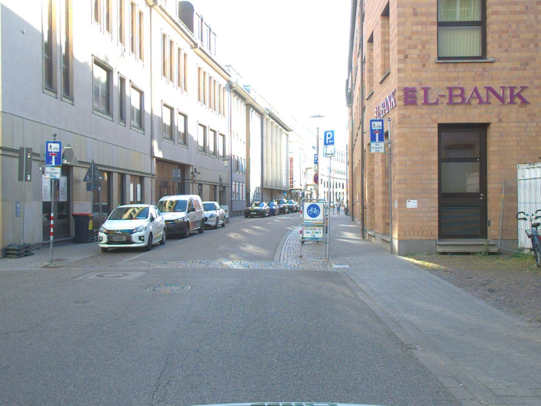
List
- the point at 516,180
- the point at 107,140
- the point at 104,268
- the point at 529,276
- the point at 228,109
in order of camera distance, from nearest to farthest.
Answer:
the point at 529,276 → the point at 104,268 → the point at 516,180 → the point at 107,140 → the point at 228,109

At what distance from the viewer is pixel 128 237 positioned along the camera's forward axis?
17.2m

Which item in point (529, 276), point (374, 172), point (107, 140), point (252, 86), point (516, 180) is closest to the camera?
point (529, 276)

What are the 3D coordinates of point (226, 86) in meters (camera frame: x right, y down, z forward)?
(-4.00, -9.97, 48.86)

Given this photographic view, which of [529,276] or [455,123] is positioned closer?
[529,276]

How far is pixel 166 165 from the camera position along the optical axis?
35.0 metres

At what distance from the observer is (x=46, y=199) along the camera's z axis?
1843cm

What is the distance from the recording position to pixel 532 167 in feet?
46.8

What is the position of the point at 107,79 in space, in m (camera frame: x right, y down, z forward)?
(-7.26, -5.22, 24.20)

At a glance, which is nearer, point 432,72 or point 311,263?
point 311,263

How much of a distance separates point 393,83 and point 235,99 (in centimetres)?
3768

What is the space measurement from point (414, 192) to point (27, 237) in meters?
11.7

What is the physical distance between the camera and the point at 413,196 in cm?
1552

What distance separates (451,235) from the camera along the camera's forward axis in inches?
623

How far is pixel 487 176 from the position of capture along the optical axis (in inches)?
622

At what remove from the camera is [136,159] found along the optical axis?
2781 cm

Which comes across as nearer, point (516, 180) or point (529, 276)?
point (529, 276)

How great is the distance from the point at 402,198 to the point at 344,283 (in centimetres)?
577

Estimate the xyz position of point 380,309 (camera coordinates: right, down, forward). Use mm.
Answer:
(1619, 1486, 8036)

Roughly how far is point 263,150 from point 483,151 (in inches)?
2041

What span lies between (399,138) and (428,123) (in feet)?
3.01

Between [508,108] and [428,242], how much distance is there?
13.9ft

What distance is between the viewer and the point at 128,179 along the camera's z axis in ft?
87.0
